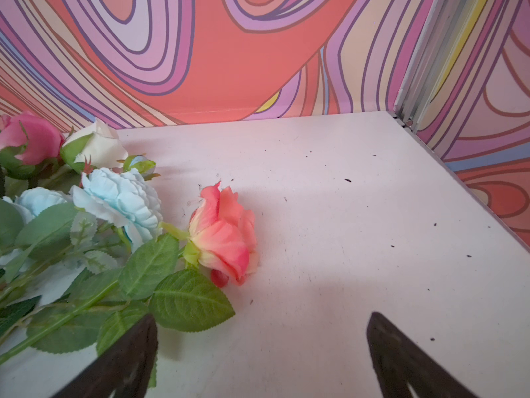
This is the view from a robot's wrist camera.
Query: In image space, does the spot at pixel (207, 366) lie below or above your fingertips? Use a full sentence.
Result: The spot at pixel (207, 366) appears below the fingertips in the camera image.
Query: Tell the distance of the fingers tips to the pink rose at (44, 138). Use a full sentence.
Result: The gap from the gripper tips to the pink rose at (44, 138) is around 0.271 m.
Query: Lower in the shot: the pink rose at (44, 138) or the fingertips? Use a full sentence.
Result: The fingertips are lower in the shot.
